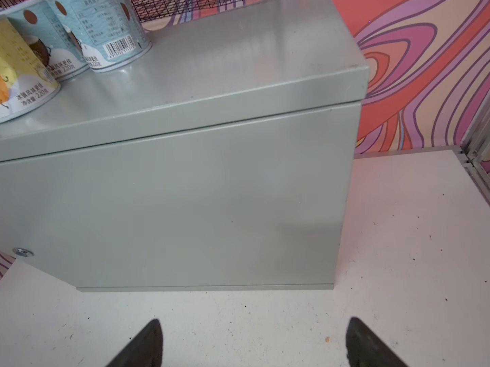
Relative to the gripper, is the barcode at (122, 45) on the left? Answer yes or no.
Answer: yes
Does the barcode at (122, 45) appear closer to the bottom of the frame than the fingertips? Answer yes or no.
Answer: No.
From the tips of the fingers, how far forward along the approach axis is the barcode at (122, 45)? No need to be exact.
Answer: Still 22 cm.
